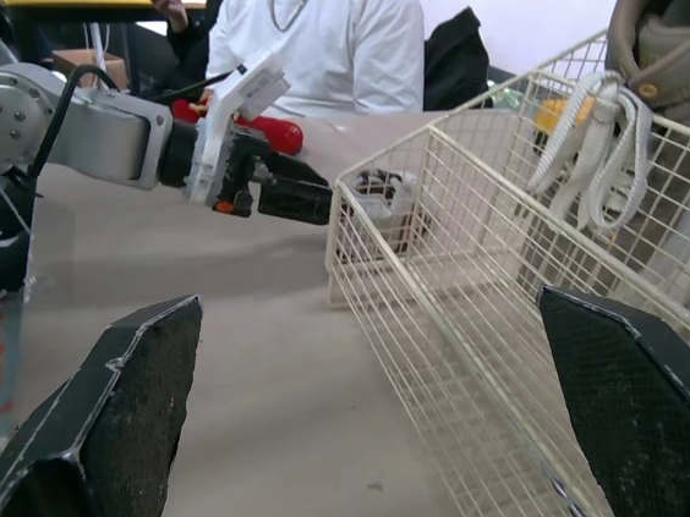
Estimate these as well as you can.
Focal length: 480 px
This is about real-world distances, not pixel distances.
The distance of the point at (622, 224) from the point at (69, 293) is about thirty-five centimetres.
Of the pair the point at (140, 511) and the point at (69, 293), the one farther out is the point at (69, 293).
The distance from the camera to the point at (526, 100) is thirty-three centimetres.
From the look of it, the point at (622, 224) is twenty-six centimetres from the camera.
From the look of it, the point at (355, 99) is eighty-eight centimetres from the camera.
